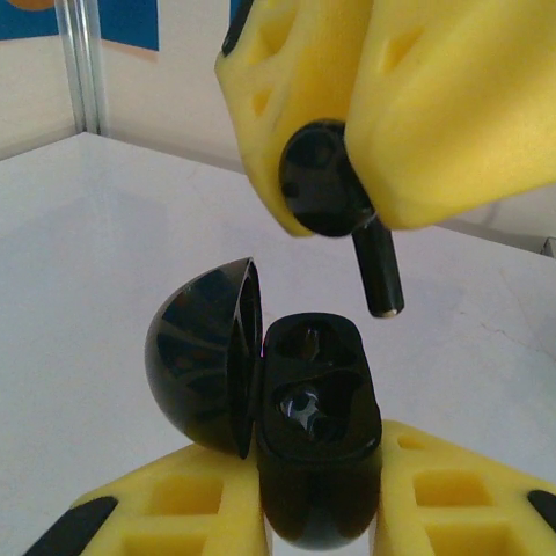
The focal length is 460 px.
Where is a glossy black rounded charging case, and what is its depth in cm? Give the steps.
Position in the image: (299, 385)
Edge pixels: (181, 288), (378, 494)
Apparent span = √((378 − 181)² + (494 − 288)²) = 285 px
Real span ≈ 4.6 cm
Depth = focal length × real span / apparent span = 460 × 4.6 / 285 = 7.4 cm
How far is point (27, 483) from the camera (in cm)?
25.4
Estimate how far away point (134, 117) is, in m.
0.727
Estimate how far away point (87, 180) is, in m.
0.569
